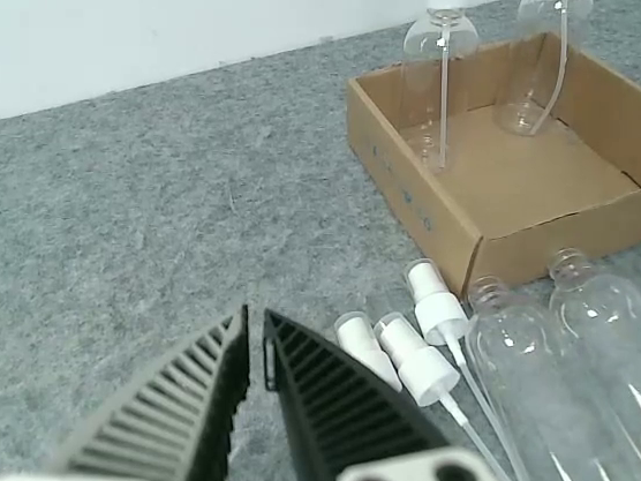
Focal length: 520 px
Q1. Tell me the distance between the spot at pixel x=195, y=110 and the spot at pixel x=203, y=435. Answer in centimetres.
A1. About 40.6 cm.

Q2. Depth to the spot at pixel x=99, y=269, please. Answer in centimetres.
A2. Approximately 33.7 cm.

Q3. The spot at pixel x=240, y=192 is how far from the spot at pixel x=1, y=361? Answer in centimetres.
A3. Just about 18.5 cm.

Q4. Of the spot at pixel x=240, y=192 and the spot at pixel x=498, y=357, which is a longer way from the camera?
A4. Probably the spot at pixel x=240, y=192.

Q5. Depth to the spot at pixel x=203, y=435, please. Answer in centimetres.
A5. The spot at pixel x=203, y=435 sits about 8.8 cm away.

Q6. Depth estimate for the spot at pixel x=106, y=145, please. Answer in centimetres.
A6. It's roughly 42.5 cm from the lens.

